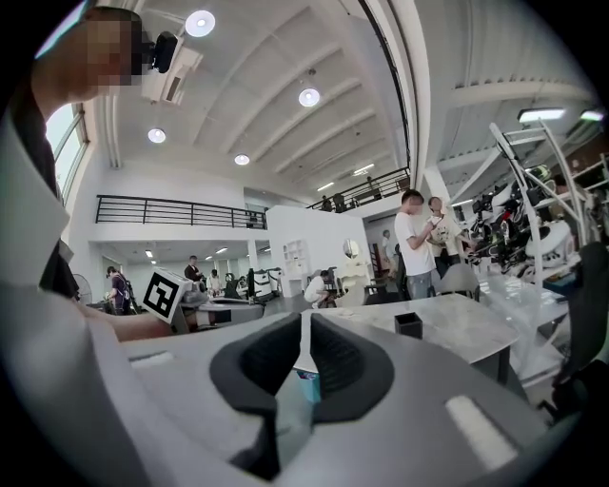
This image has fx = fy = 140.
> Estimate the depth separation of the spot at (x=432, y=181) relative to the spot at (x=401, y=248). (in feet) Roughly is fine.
2 ft
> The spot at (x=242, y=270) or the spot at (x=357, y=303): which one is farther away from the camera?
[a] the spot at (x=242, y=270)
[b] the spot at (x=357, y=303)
[a]
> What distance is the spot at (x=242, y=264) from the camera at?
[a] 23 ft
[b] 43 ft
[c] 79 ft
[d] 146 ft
[a]
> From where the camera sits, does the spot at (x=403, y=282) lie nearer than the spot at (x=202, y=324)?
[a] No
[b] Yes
[a]
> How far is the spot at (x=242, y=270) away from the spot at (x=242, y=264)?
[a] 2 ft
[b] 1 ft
[b]
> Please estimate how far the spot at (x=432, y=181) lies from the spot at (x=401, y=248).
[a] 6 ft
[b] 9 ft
[a]
